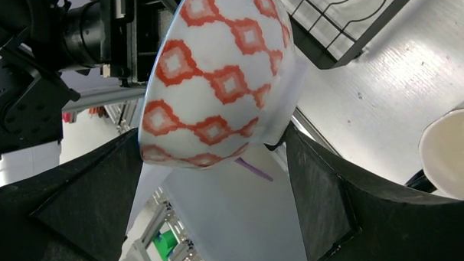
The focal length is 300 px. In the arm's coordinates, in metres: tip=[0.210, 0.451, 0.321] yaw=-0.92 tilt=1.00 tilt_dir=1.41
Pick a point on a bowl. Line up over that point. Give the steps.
Bowl: pixel (223, 93)
Where the gripper would land: (413, 75)
Error right in the image: about 0.024 m (measured in the arm's xy plane; from this camera angle, the point appears left of the landing spot)
Error up in the image: about 0.027 m (measured in the arm's xy plane; from this camera angle, the point appears below the landing spot)
Image right, in the arm's axes = (cos(yaw), sin(yaw)) = (cos(-0.92), sin(-0.92)) = (0.606, -0.796)
Image up, in the arm's axes = (-sin(yaw), cos(yaw)) = (0.796, 0.606)
Move = error right * image right + error up * image up = 0.024 * (0.606, -0.796) + 0.027 * (0.796, 0.606) = (0.036, -0.003) m
Goal = tip + move = (0.210, 0.451) + (0.036, -0.003) = (0.246, 0.448) m
Distance to move = sqrt(0.036^2 + (-0.003)^2) = 0.036 m
Lined up before the move (within 0.02 m)? 0.036 >= 0.02, so no
